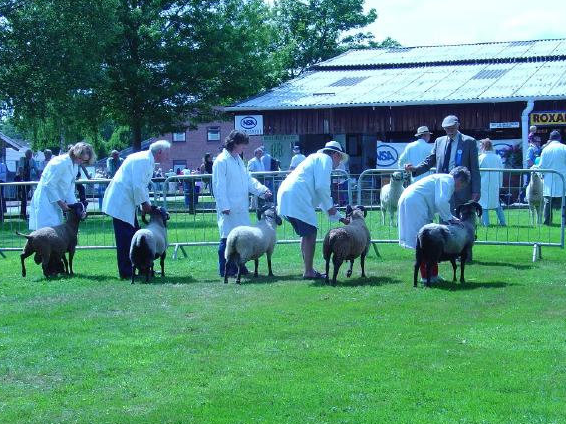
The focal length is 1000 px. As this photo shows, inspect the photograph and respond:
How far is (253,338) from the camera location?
9.00 m

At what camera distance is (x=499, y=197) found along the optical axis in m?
18.1

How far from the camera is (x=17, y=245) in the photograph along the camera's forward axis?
59.7 ft

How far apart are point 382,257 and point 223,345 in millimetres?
6888

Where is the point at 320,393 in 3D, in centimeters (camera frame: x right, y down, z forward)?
(26, 129, 705)

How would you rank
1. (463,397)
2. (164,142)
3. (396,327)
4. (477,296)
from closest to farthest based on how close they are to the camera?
(463,397)
(396,327)
(477,296)
(164,142)

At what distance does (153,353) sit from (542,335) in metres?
3.41

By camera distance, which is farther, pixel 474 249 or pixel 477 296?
pixel 474 249

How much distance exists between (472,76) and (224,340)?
3037 cm

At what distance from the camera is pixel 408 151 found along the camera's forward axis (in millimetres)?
18483

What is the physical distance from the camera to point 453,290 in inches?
456

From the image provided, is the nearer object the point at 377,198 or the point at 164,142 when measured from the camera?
the point at 164,142

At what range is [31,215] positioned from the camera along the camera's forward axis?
14804 mm

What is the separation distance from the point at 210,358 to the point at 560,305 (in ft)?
13.5

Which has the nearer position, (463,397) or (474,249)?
(463,397)

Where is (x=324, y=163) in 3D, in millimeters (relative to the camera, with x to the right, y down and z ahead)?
(517, -604, 12454)

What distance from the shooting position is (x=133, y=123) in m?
41.4

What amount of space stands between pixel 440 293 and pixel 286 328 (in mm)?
2615

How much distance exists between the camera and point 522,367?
7614mm

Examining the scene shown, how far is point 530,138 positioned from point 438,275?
44.5ft

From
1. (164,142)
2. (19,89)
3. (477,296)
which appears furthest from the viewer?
(19,89)

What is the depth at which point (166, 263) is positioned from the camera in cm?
1550

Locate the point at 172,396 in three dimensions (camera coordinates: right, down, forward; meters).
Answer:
(-0.79, 1.32, 7.12)
